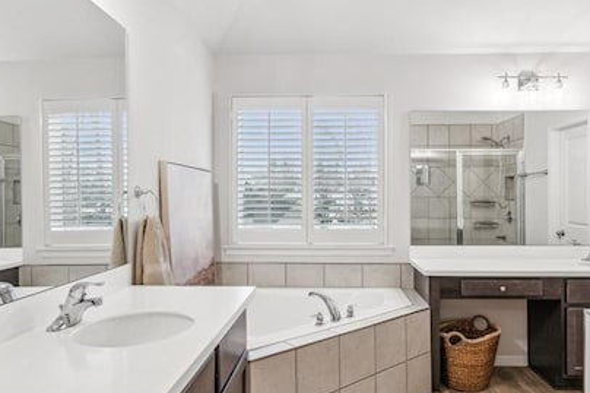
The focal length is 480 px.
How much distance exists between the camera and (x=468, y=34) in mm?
3245

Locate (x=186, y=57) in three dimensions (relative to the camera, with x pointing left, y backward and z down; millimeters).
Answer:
(642, -2898, -823)

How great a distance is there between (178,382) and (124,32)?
159 centimetres

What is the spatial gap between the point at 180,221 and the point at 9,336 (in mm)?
1389

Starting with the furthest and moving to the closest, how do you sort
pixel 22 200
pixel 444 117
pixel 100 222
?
pixel 444 117 → pixel 100 222 → pixel 22 200

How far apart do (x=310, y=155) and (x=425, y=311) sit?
1358mm

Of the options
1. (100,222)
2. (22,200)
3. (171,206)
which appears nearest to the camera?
(22,200)

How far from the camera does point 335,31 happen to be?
325 centimetres

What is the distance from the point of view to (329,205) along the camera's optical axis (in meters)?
3.49

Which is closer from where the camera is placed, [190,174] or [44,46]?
[44,46]

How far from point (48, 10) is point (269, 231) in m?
2.21

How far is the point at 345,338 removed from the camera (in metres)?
2.42

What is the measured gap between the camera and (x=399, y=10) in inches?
120

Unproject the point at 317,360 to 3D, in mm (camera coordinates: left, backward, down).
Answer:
(-110, -2275, 780)

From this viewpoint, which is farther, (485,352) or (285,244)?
(285,244)

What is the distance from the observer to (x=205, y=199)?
318cm

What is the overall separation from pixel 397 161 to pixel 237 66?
1.36m

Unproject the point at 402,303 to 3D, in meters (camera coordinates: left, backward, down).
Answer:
(-0.68, -2.98, 0.67)

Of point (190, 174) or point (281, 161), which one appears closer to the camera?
point (190, 174)

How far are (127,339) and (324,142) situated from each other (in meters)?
2.24

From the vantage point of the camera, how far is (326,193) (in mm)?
3488

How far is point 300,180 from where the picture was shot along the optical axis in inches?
138

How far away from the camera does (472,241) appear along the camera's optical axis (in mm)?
3418
